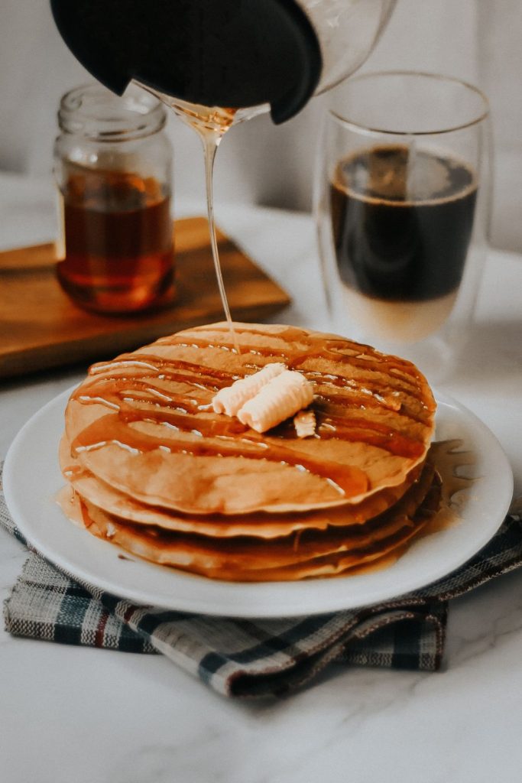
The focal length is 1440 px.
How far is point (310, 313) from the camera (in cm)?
80.9
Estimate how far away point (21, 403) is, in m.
0.713
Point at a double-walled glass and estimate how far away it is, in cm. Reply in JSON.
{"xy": [404, 213], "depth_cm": 70.2}
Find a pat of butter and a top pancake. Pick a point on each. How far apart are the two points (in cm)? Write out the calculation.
Pat of butter: at (277, 401), depth ≈ 57.6 cm
Top pancake: at (225, 455), depth ≈ 56.7 cm
Offset across the image ≈ 2.9 cm
Depth offset = 57.6 - 56.7 = 0.9 cm
Distance = sqrt(offset across the image^2 + depth offset^2) = sqrt(2.9^2 + 0.9^2) = 3.0 cm
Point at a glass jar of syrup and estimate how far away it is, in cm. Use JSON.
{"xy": [115, 199], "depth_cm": 74.5}
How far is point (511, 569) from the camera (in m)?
0.583
